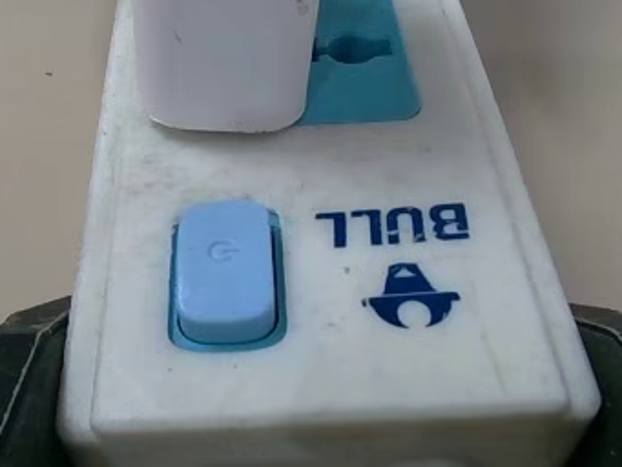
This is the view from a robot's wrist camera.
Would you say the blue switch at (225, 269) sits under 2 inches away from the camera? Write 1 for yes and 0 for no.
0
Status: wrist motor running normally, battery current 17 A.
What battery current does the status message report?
The status message reports a battery current of 17 A.
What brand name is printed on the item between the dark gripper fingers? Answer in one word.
Bull
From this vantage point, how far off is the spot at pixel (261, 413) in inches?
The spot at pixel (261, 413) sits about 2.8 inches away.
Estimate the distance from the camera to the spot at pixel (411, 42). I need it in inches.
Depth: 4.3 inches.
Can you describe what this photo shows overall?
A white power strip with a blue rocker switch and a dark blue logo lies on a plain beige surface, appearing upside down from this view. A white plug or adapter sits at its top end, beside a teal socket area. Dark gripper parts show at the lower left and right edges.
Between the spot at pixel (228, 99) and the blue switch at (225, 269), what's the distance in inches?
~1.0 inches
